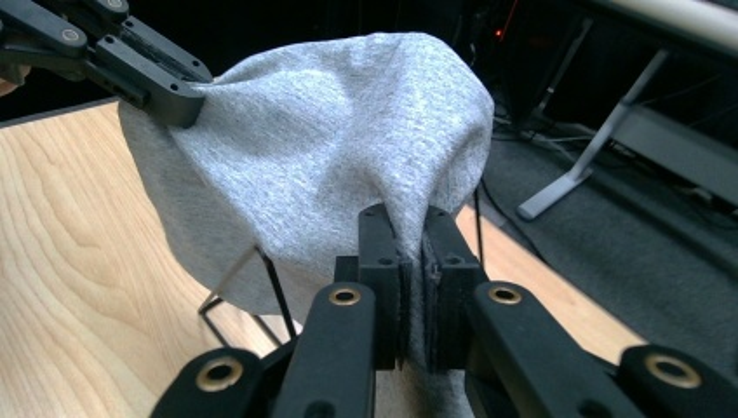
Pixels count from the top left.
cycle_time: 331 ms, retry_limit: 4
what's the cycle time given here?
331 ms
How far is the grey metal frame leg @ 599,141 to the spot at 709,161, in feet? Reply in plain English.
My estimate is 1.1 ft.
How far from the camera would you say the grey metal frame leg @ 599,141 is, in feet? Reply in plain English.
That's 4.7 ft.
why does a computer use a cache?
It keeps frequently used data in faster storage so it can be accessed more quickly.
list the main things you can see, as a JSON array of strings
["grey cloth", "black gripper at the bottom", "second black gripper at top left", "wooden tabletop", "thin black wire stand", "light metal table leg", "dark carpet", "cables"]
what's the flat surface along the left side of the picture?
a light wood tabletop
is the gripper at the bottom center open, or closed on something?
closed on the fabric
Which object has the greater depth, the spot at 634,175 or the spot at 260,216? Reply in plain English.
The spot at 634,175 is further away.
